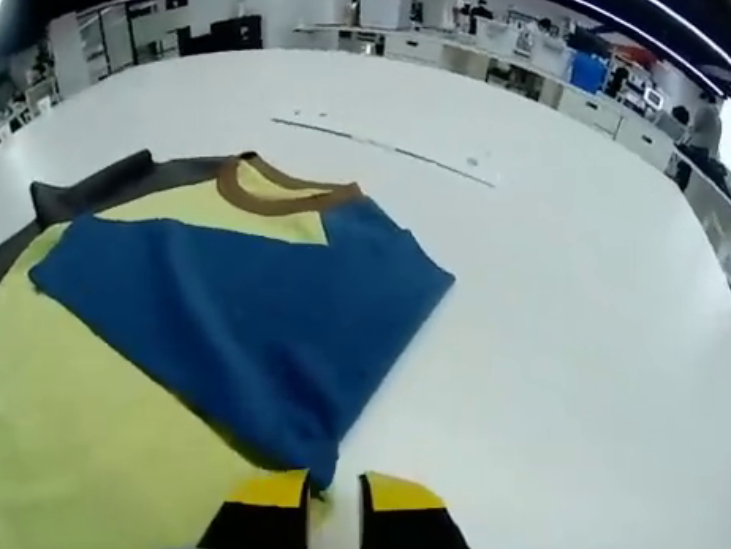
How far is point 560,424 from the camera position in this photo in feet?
0.493

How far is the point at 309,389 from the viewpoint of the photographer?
148mm

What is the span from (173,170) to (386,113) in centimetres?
29.6

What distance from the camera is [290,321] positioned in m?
0.175

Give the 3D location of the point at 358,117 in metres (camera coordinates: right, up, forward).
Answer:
(-0.005, 0.212, 0.416)

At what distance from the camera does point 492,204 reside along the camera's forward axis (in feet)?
0.954

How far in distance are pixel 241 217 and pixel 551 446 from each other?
0.844 ft

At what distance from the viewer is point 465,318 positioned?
195 mm

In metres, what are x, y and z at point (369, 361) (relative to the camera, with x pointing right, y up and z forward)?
(0.002, -0.043, 0.163)

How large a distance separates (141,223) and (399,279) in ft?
0.700

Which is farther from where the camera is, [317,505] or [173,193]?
[173,193]

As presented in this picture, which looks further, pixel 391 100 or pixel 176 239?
pixel 391 100

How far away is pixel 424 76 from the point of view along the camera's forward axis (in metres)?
0.673

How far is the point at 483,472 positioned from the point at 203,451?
0.439 feet

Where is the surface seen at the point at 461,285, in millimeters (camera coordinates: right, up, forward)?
(63, -6, 214)

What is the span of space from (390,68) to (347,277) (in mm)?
712

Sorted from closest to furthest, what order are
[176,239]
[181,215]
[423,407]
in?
1. [423,407]
2. [176,239]
3. [181,215]

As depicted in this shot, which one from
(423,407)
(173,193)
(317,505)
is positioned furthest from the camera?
(173,193)

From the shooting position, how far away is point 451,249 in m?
0.240

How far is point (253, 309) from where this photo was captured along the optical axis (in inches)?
7.07

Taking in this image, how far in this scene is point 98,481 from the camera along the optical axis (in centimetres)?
10.1

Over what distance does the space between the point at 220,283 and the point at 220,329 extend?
35mm
